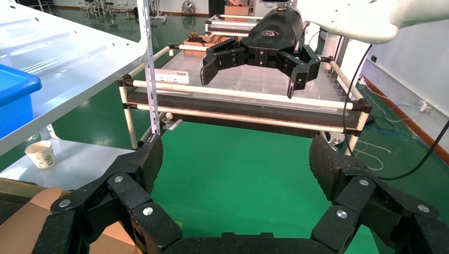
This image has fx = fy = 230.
[request] How long is the paper cup at column 39, row 153 in reality (millimetres)?
[reply] close to 90 mm
